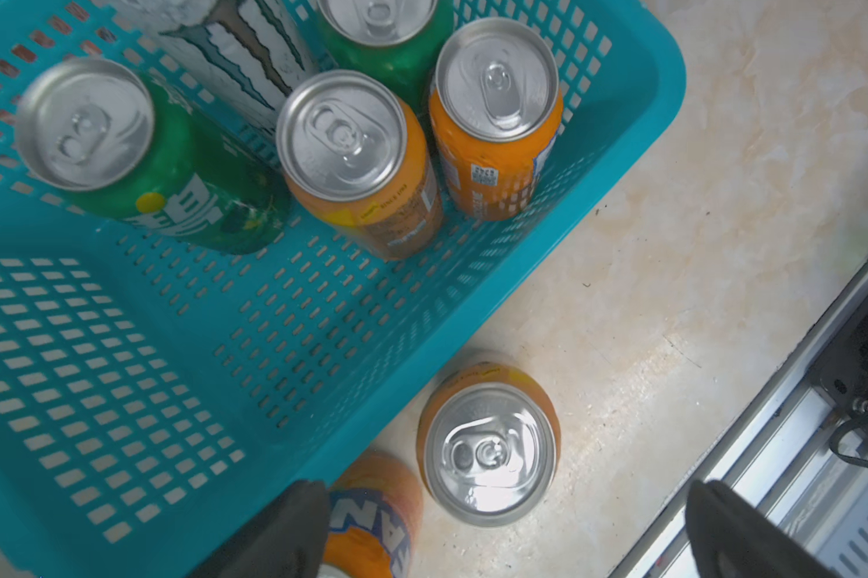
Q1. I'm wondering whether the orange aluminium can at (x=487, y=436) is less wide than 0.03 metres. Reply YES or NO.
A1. NO

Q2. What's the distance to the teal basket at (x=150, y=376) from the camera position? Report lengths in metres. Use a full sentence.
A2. The teal basket at (x=150, y=376) lies at roughly 0.233 metres from the camera.

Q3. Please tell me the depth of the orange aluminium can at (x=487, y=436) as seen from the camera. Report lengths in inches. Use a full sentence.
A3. In this image, the depth of the orange aluminium can at (x=487, y=436) is roughly 6.2 inches.

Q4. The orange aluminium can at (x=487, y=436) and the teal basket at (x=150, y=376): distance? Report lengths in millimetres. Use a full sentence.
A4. Between the orange aluminium can at (x=487, y=436) and the teal basket at (x=150, y=376), the distance is 216 millimetres.

